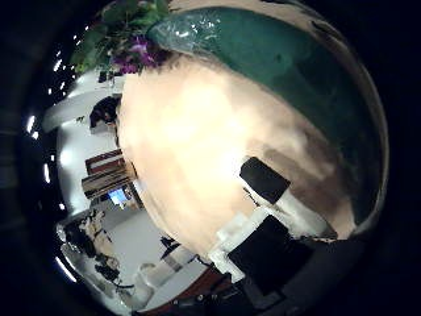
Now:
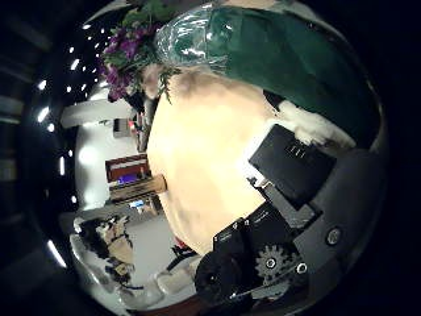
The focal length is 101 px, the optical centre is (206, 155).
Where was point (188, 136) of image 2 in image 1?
[140, 113]
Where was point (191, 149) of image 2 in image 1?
[143, 126]
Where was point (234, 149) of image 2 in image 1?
[173, 113]
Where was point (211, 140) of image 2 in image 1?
[155, 110]
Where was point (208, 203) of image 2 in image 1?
[165, 186]
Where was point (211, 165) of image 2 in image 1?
[158, 139]
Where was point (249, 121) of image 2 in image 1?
[183, 75]
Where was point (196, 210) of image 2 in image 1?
[159, 195]
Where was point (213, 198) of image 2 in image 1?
[167, 179]
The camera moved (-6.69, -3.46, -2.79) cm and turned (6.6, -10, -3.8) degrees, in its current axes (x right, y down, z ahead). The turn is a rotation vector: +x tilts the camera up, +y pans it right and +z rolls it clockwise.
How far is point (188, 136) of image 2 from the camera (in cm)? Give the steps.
Match in image 1: (140, 113)
Lens distortion: too large to triangulate
Estimated depth ≈ 27.2 cm
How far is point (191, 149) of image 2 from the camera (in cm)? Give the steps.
Match in image 1: (143, 126)
Lens distortion: too large to triangulate
Estimated depth ≈ 27.0 cm
